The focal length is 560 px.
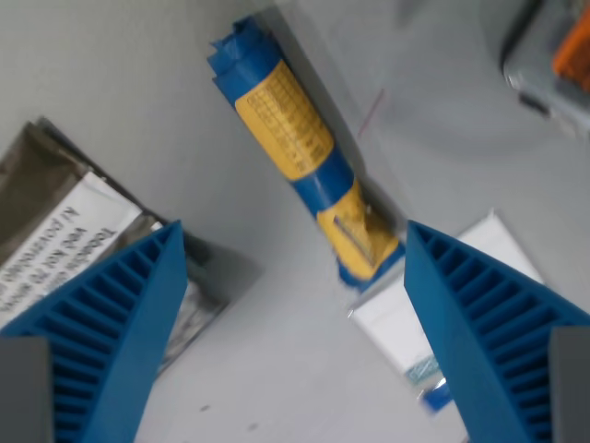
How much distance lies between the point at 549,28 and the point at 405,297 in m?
0.167

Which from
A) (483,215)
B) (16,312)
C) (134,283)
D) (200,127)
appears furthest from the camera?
(16,312)

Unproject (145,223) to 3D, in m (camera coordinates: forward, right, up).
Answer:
(0.324, -0.089, 0.002)

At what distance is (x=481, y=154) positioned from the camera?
310 millimetres

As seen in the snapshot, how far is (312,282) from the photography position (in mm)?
342

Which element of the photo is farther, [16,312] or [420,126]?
[16,312]

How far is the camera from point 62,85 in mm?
293

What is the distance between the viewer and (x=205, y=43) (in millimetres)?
285

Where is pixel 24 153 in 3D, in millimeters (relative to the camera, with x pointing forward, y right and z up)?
(304, -148, 40)

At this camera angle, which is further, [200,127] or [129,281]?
[200,127]

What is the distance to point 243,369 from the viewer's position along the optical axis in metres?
0.368

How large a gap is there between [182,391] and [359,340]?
0.124 metres

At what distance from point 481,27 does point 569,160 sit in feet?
0.297

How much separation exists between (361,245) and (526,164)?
0.104 metres

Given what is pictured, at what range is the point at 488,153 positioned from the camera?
0.309 meters

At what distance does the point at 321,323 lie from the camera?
35.4cm

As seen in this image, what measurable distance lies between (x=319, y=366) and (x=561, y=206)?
17.8cm

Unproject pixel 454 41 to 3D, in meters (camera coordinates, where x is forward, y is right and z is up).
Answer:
(0.285, 0.079, 0.094)

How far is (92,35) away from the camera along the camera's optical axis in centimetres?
28.3

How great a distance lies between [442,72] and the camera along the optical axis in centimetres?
29.1

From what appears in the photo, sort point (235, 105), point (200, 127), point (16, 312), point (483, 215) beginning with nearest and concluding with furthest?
point (235, 105), point (200, 127), point (483, 215), point (16, 312)

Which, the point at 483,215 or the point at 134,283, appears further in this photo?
the point at 483,215

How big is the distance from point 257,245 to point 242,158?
0.054 m
